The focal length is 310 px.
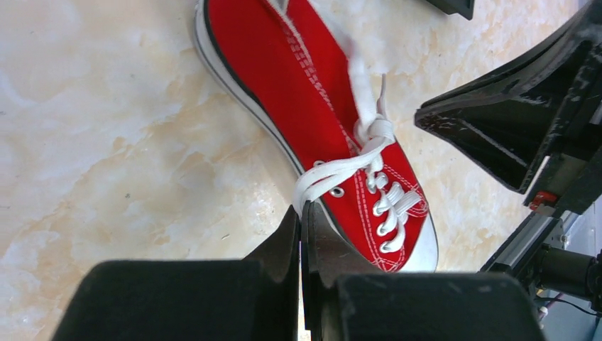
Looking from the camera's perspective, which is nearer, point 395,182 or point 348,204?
point 348,204

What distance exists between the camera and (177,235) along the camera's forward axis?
0.167 meters

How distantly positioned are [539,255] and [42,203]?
1.903ft

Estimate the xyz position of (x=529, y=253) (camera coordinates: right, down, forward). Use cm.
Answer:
(33.6, 12.4, 45.5)

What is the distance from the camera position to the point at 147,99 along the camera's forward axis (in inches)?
6.04

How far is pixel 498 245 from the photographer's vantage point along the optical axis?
0.407 m

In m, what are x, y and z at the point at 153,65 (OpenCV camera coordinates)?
(-0.077, -0.053, 0.154)

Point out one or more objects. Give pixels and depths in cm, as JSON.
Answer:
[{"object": "knot", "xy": [376, 131], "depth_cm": 16.8}]

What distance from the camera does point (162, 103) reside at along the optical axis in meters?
0.158

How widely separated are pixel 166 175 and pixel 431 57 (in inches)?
10.00

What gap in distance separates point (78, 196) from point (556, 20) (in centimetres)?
62.7

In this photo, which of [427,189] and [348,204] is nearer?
[348,204]

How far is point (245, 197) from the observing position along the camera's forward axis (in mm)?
189

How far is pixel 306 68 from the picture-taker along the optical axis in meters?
0.137

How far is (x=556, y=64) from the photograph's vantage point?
4.38 inches

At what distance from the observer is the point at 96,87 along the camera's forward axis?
0.461ft

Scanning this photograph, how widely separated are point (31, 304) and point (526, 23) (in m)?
0.552

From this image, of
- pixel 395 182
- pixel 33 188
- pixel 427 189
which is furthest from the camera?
pixel 427 189
